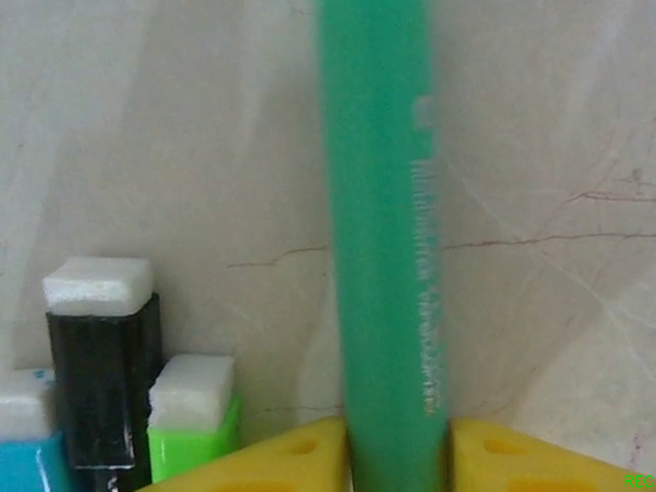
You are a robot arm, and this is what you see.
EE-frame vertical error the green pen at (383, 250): up: 4 centimeters
